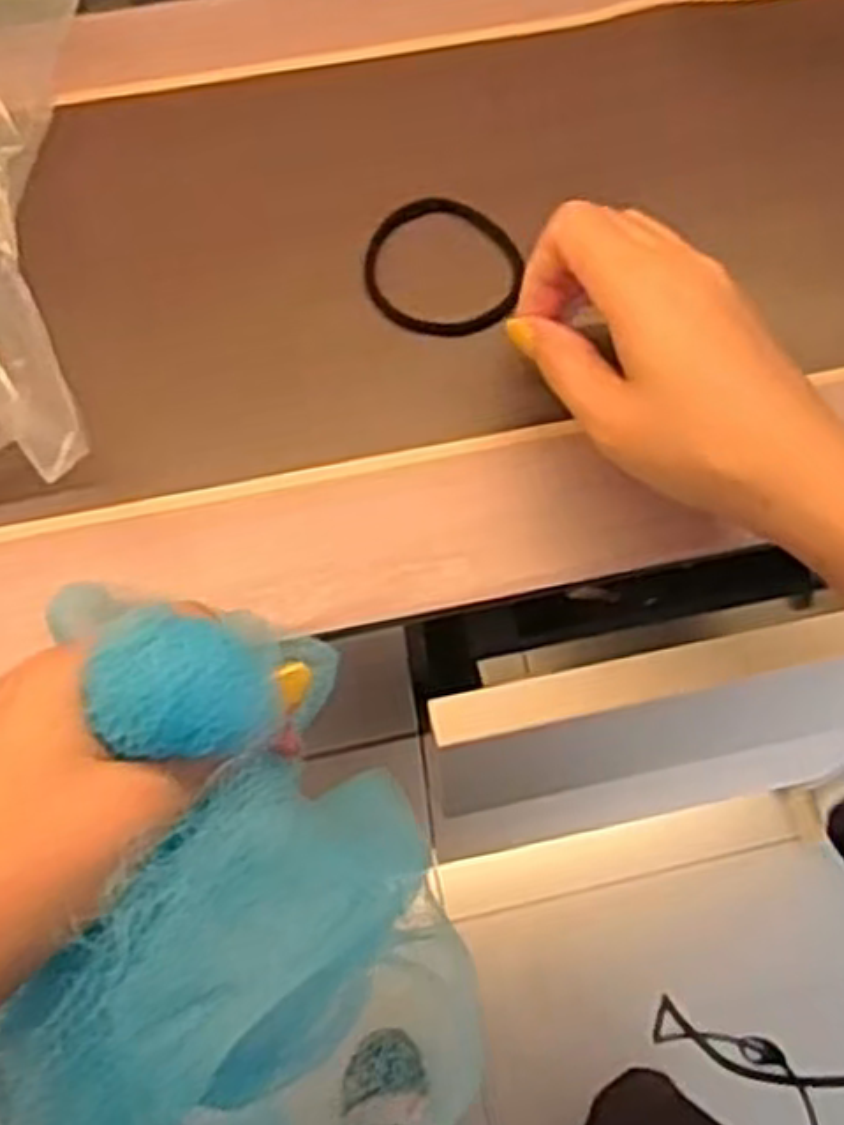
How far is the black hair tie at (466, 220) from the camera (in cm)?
48.3
